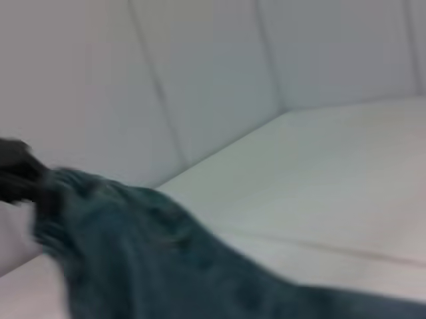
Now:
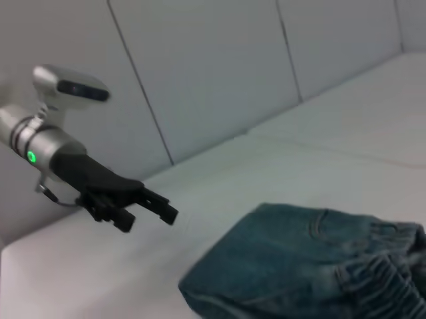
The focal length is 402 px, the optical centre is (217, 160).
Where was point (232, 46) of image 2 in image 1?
[100, 112]
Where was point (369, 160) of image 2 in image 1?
[263, 240]
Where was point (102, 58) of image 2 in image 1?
out of view
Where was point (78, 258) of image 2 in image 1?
out of view
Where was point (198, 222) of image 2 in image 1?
out of view
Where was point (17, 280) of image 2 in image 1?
out of view
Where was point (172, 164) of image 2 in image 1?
[24, 261]
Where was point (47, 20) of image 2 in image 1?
out of view
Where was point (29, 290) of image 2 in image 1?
out of view
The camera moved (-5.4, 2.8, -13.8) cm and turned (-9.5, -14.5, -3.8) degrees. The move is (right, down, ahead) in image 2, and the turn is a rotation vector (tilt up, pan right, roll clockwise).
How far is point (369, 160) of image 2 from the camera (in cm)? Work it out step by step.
Match in image 1: (263, 240)
Lens distortion: small
With the camera's turn undone = (263, 240) rotated by (9.5, 14.5, 3.8) degrees = (366, 181)
Shift in y = 181 - 160 = 21 px
Pixels from centre = 181 - 160 = 21 px
Depth = (focal length * move down - pixels from centre * move ahead) / shift = (402 * 2.8 - 21 * (-13.8)) / 21 = (1125.6 - (-289.8)) / 21 = 1415.4 / 21 = 67.4 cm
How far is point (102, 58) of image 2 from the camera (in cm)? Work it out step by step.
Match in image 1: out of view, so can't triangulate
Depth by eye: about 86.8 cm
